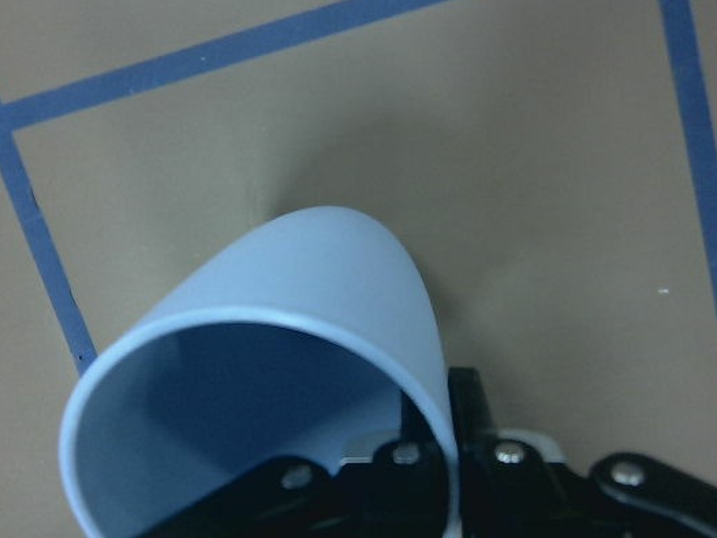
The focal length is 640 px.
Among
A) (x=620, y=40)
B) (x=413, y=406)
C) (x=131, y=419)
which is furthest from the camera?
(x=620, y=40)

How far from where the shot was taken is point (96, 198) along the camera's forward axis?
24.1 centimetres

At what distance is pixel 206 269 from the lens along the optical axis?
162mm

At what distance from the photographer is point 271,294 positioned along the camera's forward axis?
130mm

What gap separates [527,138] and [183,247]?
0.431ft

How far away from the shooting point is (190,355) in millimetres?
182

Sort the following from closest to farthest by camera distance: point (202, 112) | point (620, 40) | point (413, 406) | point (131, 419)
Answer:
point (413, 406), point (131, 419), point (620, 40), point (202, 112)

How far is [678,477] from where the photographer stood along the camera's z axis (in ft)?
0.341

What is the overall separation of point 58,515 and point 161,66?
0.625 feet

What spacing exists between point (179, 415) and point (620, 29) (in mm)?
183

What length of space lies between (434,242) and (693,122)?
0.098 m

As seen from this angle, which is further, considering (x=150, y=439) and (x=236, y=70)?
(x=236, y=70)

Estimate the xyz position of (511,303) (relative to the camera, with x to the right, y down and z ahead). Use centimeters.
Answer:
(5.7, 1.3, 23.4)

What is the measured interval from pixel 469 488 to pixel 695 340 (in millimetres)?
151

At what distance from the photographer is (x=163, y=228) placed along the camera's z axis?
24.1 cm

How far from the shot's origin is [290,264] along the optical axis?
0.148 metres

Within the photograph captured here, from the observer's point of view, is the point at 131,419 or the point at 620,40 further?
the point at 620,40

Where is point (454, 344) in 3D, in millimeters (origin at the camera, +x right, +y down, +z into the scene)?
(36, 29, 240)

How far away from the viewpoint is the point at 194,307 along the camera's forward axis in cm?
12.3

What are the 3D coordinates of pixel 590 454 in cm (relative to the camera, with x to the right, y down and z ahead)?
(9.0, 7.2, 24.5)

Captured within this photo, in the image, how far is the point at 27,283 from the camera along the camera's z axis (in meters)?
0.252

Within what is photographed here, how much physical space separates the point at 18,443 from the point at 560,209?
23.5 cm
